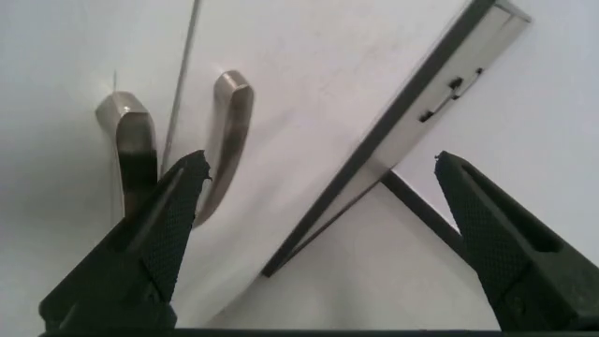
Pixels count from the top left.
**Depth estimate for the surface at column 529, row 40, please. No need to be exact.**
Its depth is about 81 cm.

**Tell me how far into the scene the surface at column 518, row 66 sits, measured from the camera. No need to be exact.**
The camera is 85 cm from the surface at column 518, row 66.

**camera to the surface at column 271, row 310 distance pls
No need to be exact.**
It's about 79 cm away.

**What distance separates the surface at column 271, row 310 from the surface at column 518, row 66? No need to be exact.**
Around 94 cm.

